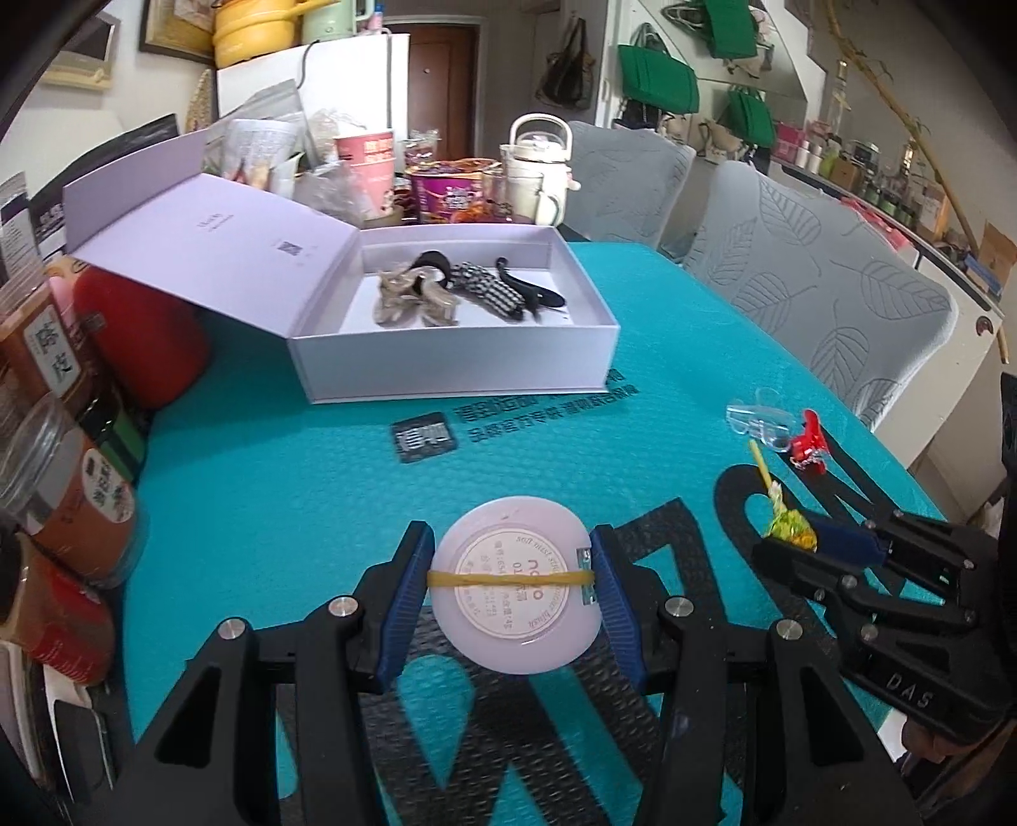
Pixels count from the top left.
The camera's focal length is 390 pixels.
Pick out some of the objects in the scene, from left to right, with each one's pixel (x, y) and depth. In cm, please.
- lavender cardboard box: [299, 274]; 25.9 cm
- black hair clip: [535, 296]; 34.0 cm
- gray covered chair: [632, 182]; 68.4 cm
- clear plastic hair clip: [764, 420]; 25.0 cm

